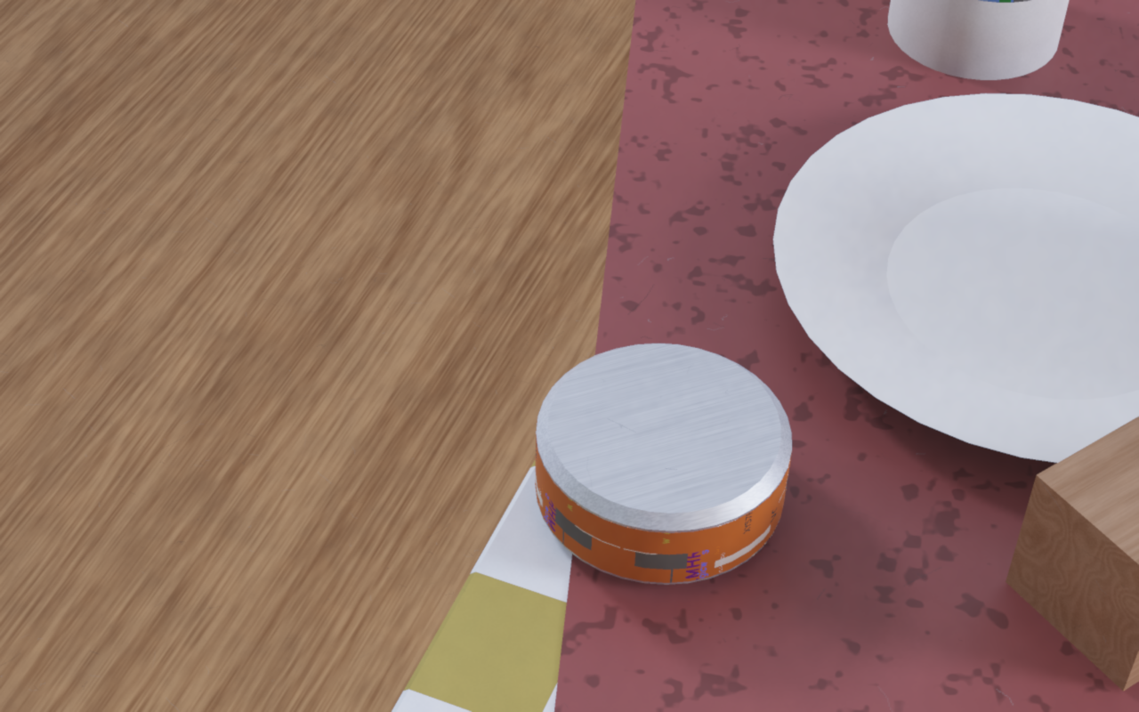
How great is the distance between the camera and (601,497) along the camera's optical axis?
618 mm

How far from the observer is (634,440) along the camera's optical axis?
635mm

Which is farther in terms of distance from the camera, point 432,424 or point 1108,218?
point 432,424

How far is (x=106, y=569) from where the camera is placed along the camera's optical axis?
1.718m

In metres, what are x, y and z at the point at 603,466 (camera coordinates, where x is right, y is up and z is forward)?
(0.011, -0.036, 0.627)

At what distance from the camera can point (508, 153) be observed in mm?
2149

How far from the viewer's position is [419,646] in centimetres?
166.6

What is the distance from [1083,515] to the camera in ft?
1.945

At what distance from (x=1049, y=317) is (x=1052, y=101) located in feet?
0.386

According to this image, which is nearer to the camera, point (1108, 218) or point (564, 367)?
point (1108, 218)

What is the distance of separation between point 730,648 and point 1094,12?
40.5cm

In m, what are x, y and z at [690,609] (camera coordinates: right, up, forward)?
(0.040, -0.082, 0.630)

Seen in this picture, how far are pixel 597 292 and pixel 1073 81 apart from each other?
1167 mm

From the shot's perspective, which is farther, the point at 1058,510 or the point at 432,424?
the point at 432,424

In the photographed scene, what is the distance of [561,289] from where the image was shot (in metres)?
1.992

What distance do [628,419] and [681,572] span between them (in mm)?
54

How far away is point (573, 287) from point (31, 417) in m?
0.553

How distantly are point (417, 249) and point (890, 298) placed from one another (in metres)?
1.332

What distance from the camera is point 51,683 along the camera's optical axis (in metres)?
1.630

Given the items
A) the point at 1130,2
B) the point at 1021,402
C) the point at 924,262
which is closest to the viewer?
the point at 1021,402

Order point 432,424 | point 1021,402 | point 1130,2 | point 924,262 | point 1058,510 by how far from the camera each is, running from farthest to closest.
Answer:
point 432,424 > point 1130,2 > point 924,262 > point 1021,402 > point 1058,510

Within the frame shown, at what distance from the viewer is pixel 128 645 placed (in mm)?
1660

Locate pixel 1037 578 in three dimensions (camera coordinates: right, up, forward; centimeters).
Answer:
(15.1, -7.2, 62.6)
